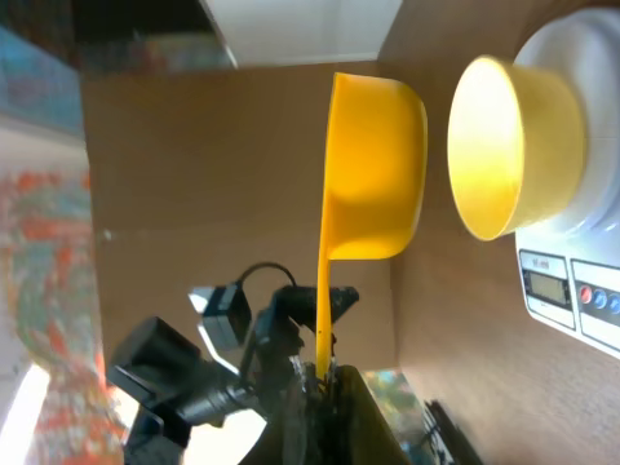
Question: What's the depth to the spot at [5, 255]?
Answer: 190.2 cm

Question: Is the distance from the camera to the spot at [496, 295] greater than the distance to the spot at [195, 35]?
Answer: no

Question: Could you estimate how far the spot at [220, 416] is from the camera?
Answer: 40.5 cm

